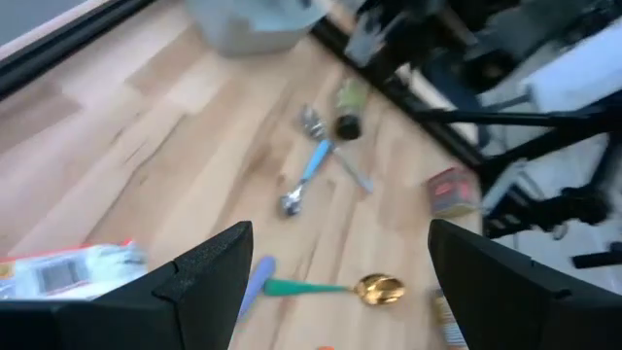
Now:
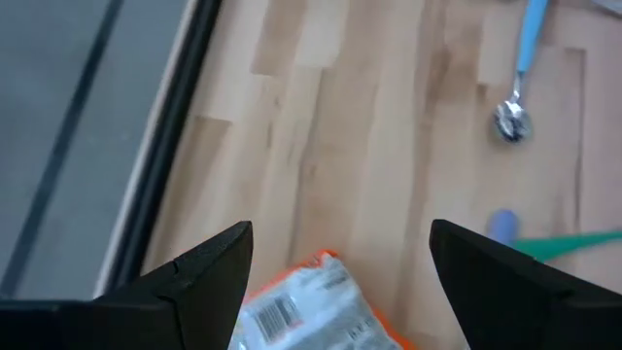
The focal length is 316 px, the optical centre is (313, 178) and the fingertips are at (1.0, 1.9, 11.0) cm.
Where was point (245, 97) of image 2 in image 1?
[109, 96]
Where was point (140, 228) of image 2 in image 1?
out of view
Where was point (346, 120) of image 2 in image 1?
[188, 154]
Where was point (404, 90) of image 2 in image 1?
[236, 156]
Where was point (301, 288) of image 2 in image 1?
[99, 258]
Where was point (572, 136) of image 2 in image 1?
[318, 226]
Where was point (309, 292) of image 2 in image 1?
[105, 262]
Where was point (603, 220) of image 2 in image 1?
[320, 279]
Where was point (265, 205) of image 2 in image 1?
[85, 186]
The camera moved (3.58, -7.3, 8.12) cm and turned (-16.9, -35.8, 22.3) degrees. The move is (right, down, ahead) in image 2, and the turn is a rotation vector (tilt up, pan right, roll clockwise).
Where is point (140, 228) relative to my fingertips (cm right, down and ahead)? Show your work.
Same point in image 1: out of view, so can't triangulate
Depth: about 29.1 cm
Right of the camera: about -16.1 cm
Down from the camera: about 4.7 cm
From the fingertips = (right, down, depth) - fingertips = (-16.1, 4.7, 29.1) - (1.0, 1.9, 11.0) = (-17.1, 2.8, 18.1) cm
If I closed now, would that point be between the fingertips? no
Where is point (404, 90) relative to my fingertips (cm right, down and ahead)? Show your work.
Same point in image 1: (236, 156)
Lens distortion: small
Without the rotation = (236, 156) rotated by (16.9, 35.8, -22.3) degrees = (415, 47)
Shift in y = 47 - 90 = -43 px
Pixels from centre = 47 - 178 = -131 px
Depth = (focal length * move down - pixels from centre * move ahead) / shift = (316 * (-7.3) - (-131) * 8.12) / (-43) = (-2306.8 - (-1063.72)) / (-43) = -1243.08 / (-43) = 28.9 cm
Right of the camera = (x - centre x) * depth / focal length = (404 - 313) * 28.9 / 316 = 8.3 cm
Down from the camera = (y - centre y) * depth / focal length = (90 - 178) * 28.9 / 316 = -8.0 cm
From the fingertips = (right, down, depth) - fingertips = (8.3, -8.0, 28.9) - (1.0, 1.9, 11.0) = (7.3, -9.9, 17.9) cm
If I closed now, would that point be between the fingertips? no
